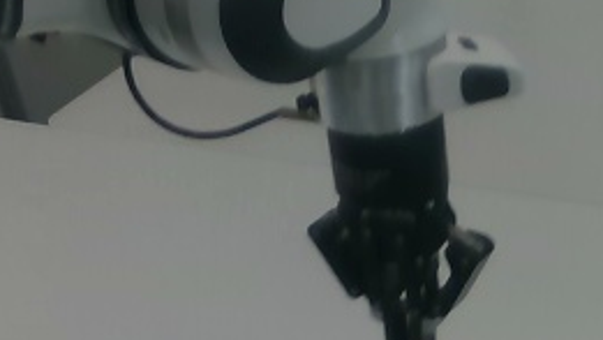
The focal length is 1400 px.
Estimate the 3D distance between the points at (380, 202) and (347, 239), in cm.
9.0
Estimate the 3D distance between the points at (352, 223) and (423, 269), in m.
0.06
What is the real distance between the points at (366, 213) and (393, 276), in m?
0.06
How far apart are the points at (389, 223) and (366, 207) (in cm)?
3.5
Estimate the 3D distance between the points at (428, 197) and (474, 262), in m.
0.05
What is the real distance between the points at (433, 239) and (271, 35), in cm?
20.8
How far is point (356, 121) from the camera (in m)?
0.84
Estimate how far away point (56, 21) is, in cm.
77.3
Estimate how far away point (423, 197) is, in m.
0.88
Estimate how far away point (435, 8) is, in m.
0.84
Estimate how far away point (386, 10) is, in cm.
80.5
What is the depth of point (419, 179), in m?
0.87
